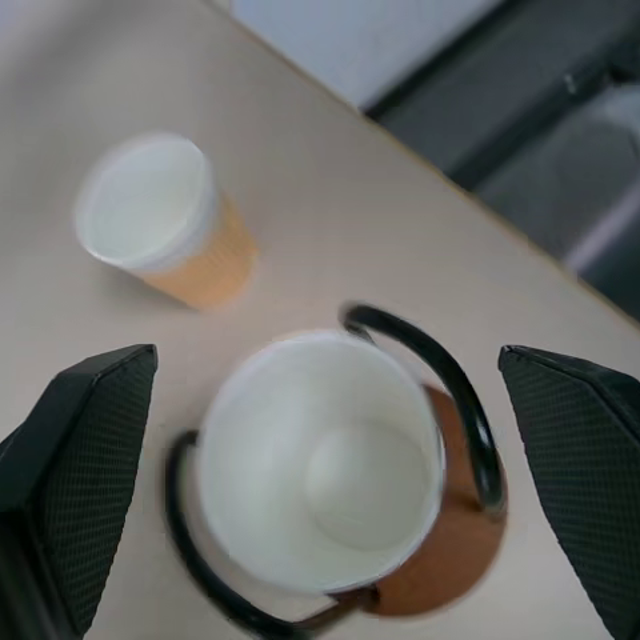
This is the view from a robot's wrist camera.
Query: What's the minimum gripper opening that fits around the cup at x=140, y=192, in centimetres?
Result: around 6.8 cm
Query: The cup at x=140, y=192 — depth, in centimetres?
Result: around 26.6 cm
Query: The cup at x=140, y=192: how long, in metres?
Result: around 0.104 m
